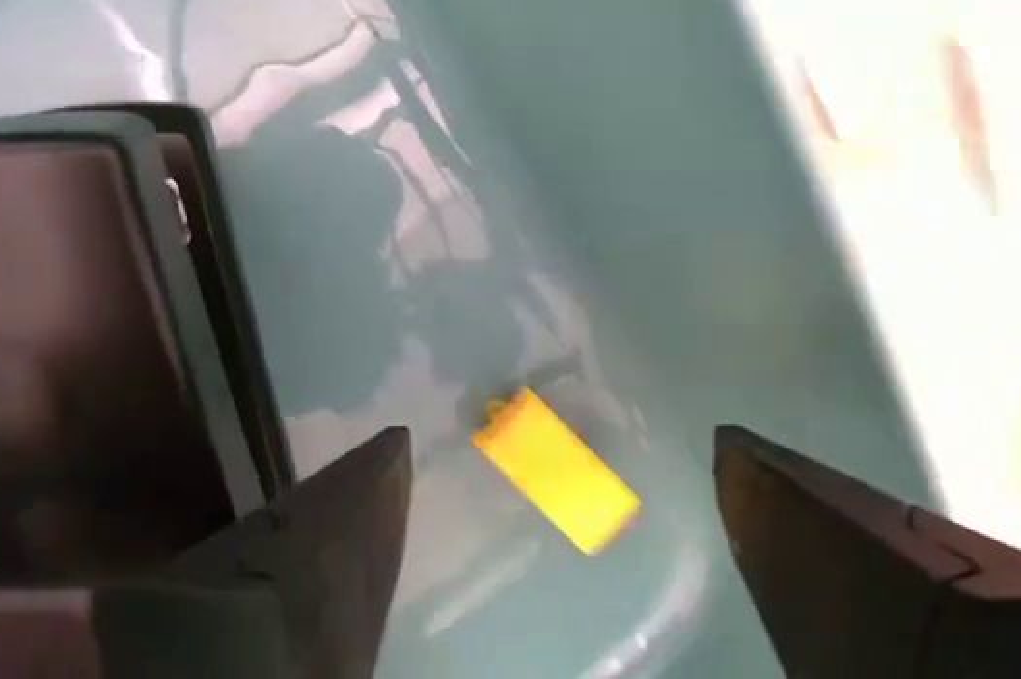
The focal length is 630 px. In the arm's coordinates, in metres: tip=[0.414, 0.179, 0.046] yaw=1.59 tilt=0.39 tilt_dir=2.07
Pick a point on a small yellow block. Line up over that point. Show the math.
Small yellow block: at (554, 465)
Where the gripper would land: (483, 390)
Gap right in the picture ≈ 0.014 m
Gap up in the picture ≈ -0.017 m
Picture right, in the arm's axes = (cos(yaw), sin(yaw)) = (cos(1.59), sin(1.59)) = (-0.019, 1.000)
Picture up, in the arm's axes = (-sin(yaw), cos(yaw)) = (-1.000, -0.019)
Move = gap right × picture right + gap up × picture up = 0.014 × (-0.019, 1.000) + (-0.017) × (-1.000, -0.019) = (0.017, 0.014) m
Target = tip + move = (0.414, 0.179) + (0.017, 0.014) = (0.431, 0.193) m
Length of the move = √(0.017² + 0.014²) = 0.022 m
Lined up before the move (within 0.02 m)? 0.022 ≥ 0.02, so no
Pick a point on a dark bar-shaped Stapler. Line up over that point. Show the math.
Dark bar-shaped Stapler: at (53, 332)
Where the gripper would land: (483, 390)
Gap right in the picture ≈ -0.070 m
Gap up in the picture ≈ 0.026 m
Picture right, in the arm's axes = (cos(yaw), sin(yaw)) = (cos(1.59), sin(1.59)) = (-0.019, 1.000)
Picture up, in the arm's axes = (-sin(yaw), cos(yaw)) = (-1.000, -0.019)
Move = gap right × picture right + gap up × picture up = -0.070 × (-0.019, 1.000) + 0.026 × (-1.000, -0.019) = (-0.025, -0.070) m
Target = tip + move = (0.414, 0.179) + (-0.025, -0.070) = (0.389, 0.109) m
Length of the move = √((-0.025)² + (-0.070)²) = 0.074 m
Lined up before the move (within 0.02 m)? 0.074 ≥ 0.02, so no
